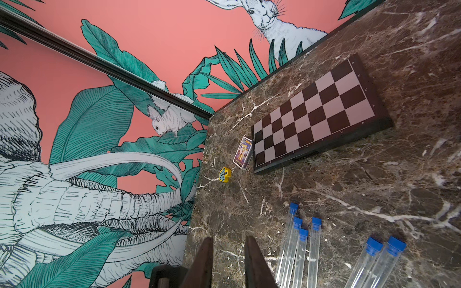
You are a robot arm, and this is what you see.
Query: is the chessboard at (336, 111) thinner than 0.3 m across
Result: yes
